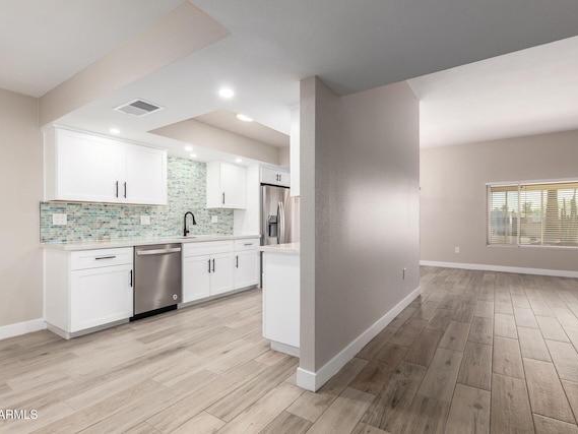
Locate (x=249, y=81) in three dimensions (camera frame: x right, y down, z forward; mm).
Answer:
(-293, -1002, 2222)

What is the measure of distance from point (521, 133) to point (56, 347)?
7934mm

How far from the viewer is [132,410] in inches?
72.1

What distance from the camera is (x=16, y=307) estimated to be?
312 centimetres

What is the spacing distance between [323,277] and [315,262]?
17 cm

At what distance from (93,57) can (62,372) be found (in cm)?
251

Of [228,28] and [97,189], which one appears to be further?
[97,189]

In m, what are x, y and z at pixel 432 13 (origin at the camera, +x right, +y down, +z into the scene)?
(0.70, -0.99, 1.46)

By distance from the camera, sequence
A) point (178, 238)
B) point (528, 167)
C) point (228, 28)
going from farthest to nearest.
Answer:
point (528, 167) > point (178, 238) > point (228, 28)

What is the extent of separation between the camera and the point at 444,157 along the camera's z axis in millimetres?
6906

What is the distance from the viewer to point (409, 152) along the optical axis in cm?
414

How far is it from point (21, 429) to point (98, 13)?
254 centimetres

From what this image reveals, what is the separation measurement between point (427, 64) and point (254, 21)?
114 cm

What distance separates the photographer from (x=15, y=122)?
3133mm

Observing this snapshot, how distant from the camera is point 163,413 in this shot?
5.91 ft

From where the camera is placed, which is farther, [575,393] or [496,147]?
[496,147]

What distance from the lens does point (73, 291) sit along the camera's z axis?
295 centimetres

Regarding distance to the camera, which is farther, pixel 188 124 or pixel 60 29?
pixel 188 124

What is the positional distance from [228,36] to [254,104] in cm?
97

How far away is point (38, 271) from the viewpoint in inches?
129

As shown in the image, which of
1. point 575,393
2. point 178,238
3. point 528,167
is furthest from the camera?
point 528,167

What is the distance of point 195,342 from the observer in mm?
2843

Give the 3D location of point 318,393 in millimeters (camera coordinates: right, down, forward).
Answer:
(199, 1189, 2013)
